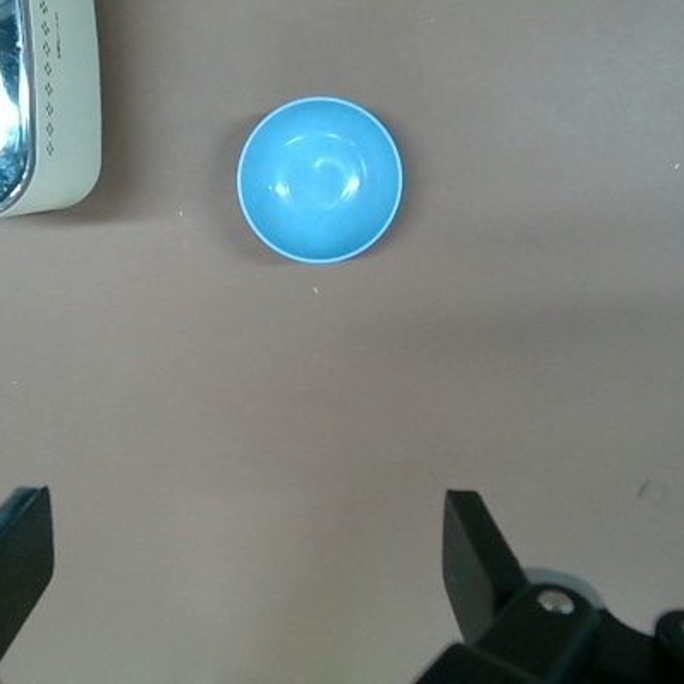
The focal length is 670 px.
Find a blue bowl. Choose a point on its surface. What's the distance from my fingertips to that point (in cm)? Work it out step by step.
Where the fingertips would meet: pixel (247, 530), depth ≈ 16.4 cm
Blue bowl: pixel (320, 167), depth ≈ 57.8 cm
Ahead = object depth - fingertip depth = 57.8 - 16.4 = 41.4 cm
Right of the fingertips ≈ 3.8 cm
Down from the fingertips ≈ -15.9 cm
Total distance = sqrt(ahead^2 + right^2 + down^2) = sqrt(41.4^2 + 3.8^2 + (-15.9)^2) = 44.5 cm
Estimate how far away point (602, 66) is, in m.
0.58
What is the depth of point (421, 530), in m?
0.64
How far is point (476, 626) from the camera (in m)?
0.12
